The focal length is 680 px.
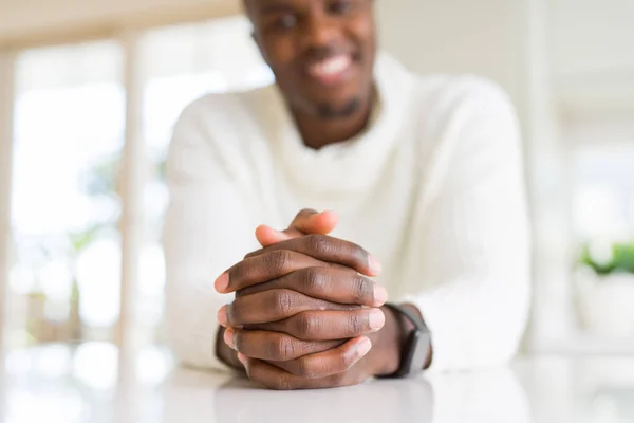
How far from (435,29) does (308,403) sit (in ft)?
4.21

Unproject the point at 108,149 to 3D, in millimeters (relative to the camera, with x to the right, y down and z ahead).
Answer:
(-1182, -350, 3828)

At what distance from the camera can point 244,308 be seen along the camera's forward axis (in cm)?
63

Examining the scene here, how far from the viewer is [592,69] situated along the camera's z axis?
5.14ft

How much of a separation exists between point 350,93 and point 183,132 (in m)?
0.30

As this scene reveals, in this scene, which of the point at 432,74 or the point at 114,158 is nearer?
the point at 432,74

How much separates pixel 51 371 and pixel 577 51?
131 cm

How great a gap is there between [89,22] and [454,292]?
344 centimetres

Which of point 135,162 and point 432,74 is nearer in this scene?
point 432,74

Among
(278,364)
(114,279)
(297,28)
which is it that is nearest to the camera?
(278,364)

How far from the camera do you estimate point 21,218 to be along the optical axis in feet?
13.3

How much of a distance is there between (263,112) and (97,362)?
506 millimetres

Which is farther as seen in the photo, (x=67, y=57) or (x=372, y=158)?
(x=67, y=57)

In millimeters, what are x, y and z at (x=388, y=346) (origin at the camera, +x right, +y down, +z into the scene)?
(75, 141, 708)

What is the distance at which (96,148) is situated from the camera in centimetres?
387

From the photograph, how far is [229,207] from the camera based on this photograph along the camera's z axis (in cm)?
104

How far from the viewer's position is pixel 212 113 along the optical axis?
3.89 ft

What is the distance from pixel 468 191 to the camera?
99cm

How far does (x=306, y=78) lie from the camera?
1.06 metres

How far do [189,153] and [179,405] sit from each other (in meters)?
0.60

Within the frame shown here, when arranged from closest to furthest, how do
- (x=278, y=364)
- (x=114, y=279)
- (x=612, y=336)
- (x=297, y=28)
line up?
(x=278, y=364)
(x=297, y=28)
(x=612, y=336)
(x=114, y=279)

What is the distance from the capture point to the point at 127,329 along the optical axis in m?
3.46

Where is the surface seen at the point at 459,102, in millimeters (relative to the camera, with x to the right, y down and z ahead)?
(236, -181, 1121)
